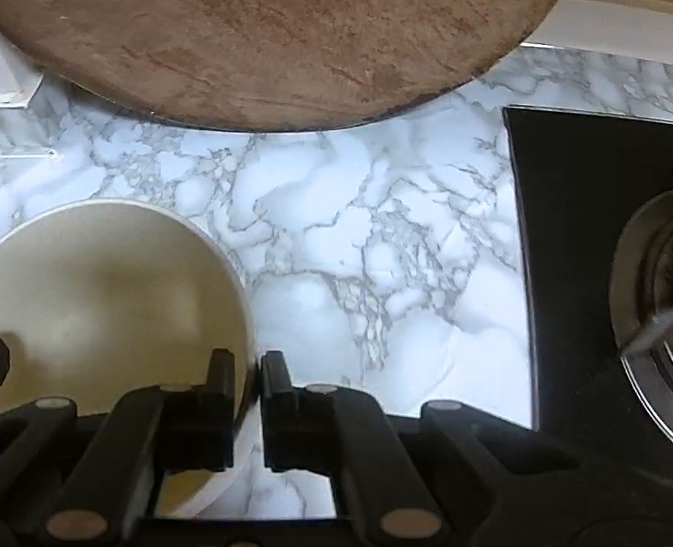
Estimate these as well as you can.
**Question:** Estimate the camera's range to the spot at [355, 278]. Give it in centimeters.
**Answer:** 34.0

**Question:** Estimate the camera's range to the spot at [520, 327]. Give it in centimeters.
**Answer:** 32.2

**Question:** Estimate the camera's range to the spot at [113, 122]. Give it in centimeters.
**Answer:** 41.1

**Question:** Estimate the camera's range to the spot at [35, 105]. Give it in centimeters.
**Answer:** 36.2

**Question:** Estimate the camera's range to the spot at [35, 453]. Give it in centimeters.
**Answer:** 7.0

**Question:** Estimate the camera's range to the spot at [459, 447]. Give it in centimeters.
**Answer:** 8.0

